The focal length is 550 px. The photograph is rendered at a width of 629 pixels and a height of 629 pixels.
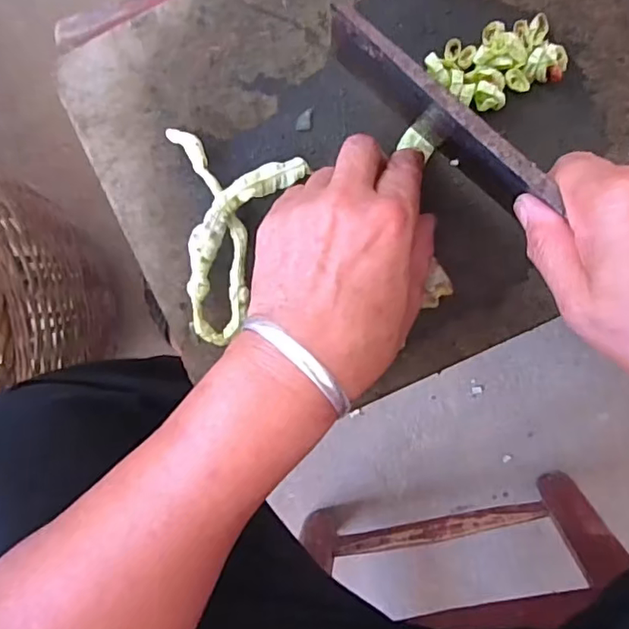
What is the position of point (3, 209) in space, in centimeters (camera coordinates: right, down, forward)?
(-27.8, -9.6, 51.0)

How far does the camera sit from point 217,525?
24.0 cm

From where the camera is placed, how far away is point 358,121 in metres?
0.325

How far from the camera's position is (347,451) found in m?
0.764

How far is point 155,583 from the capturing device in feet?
0.779

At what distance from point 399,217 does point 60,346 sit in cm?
39.9

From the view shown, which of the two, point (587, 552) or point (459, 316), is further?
point (587, 552)

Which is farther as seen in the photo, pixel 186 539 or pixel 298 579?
pixel 298 579

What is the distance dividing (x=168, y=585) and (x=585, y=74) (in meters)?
0.347

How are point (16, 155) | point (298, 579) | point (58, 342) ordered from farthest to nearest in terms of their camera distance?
point (16, 155) → point (58, 342) → point (298, 579)

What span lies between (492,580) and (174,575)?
65.7 cm

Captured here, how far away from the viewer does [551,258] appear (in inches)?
8.80

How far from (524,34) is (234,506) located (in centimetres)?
30.0

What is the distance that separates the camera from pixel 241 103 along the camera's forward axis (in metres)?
0.334

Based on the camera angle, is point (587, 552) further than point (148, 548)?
Yes

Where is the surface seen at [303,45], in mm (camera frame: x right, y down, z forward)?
(-5, -164, 326)

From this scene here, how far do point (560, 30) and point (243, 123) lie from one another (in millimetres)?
199

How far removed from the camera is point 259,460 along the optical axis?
9.28 inches

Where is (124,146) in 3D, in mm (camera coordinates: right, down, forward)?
(-117, -106, 346)

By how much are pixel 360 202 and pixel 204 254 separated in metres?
0.118

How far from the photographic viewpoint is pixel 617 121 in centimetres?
31.2

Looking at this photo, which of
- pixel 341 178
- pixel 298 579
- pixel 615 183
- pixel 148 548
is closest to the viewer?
pixel 615 183

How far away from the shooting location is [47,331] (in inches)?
20.20
